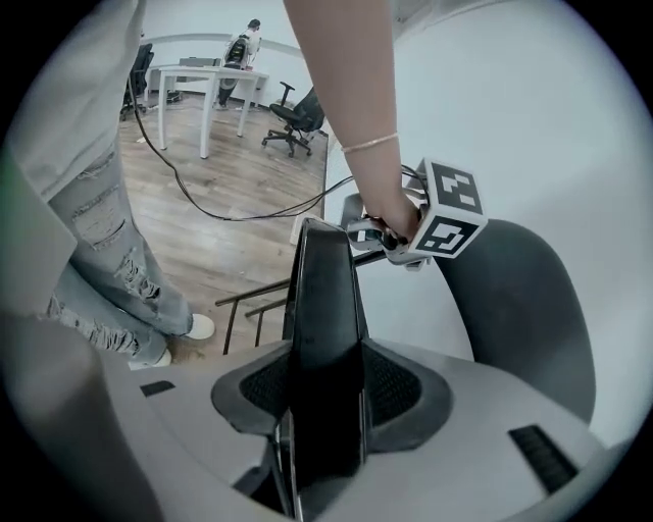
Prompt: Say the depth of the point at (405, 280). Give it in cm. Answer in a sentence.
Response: Relative to the camera, the point at (405, 280) sits at a depth of 37.6 centimetres.

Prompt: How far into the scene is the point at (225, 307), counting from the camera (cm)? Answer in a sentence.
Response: The camera sees the point at (225, 307) at a depth of 62.8 centimetres.

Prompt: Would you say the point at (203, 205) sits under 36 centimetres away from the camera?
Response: no

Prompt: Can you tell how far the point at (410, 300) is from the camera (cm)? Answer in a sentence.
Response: From the viewpoint of this photo, the point at (410, 300) is 34.6 centimetres away.

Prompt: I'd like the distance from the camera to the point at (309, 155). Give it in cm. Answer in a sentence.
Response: Along the camera's viewing axis, the point at (309, 155) is 167.5 centimetres out.

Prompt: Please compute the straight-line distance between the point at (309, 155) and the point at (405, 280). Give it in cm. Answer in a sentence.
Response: The straight-line distance between the point at (309, 155) and the point at (405, 280) is 192.8 centimetres.

